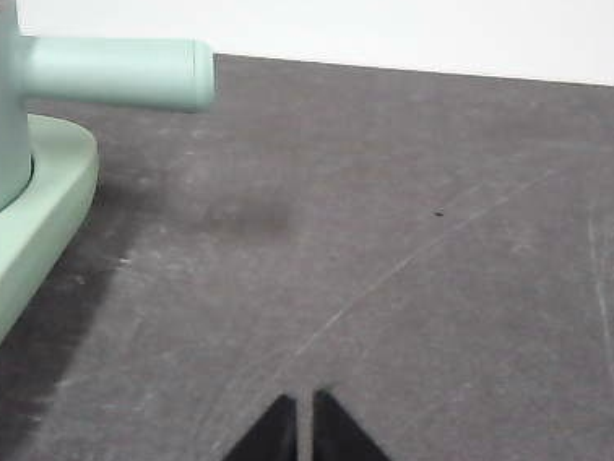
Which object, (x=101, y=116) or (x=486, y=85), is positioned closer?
(x=101, y=116)

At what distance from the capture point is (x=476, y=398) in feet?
1.03

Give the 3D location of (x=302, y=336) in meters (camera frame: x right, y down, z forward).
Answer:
(-0.002, 0.050, 0.341)

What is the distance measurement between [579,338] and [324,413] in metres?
0.28

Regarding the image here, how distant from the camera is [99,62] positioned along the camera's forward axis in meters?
0.31

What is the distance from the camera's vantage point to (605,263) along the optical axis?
419 mm

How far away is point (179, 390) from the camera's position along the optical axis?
1.000ft

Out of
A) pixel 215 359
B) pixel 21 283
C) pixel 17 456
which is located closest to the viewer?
pixel 17 456

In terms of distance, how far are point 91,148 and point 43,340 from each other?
0.10 meters

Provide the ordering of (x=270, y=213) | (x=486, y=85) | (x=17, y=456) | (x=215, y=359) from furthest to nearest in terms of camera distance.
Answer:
(x=486, y=85) > (x=270, y=213) > (x=215, y=359) > (x=17, y=456)

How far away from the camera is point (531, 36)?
69.0 cm

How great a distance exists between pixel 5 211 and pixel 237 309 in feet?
0.38

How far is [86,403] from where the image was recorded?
294 millimetres

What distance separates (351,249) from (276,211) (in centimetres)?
5.8

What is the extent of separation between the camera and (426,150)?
54.0 cm

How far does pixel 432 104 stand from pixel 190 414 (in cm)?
40.7

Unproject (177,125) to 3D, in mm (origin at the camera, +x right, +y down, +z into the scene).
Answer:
(-96, -78, 545)

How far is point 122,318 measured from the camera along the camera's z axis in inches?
13.50

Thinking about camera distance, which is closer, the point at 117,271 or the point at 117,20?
the point at 117,271

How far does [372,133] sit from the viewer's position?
1.840 ft

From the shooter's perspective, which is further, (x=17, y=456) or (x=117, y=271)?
(x=117, y=271)

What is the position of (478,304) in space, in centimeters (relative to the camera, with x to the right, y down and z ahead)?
(8.8, 3.8, 37.5)

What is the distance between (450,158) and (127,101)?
28.0 cm
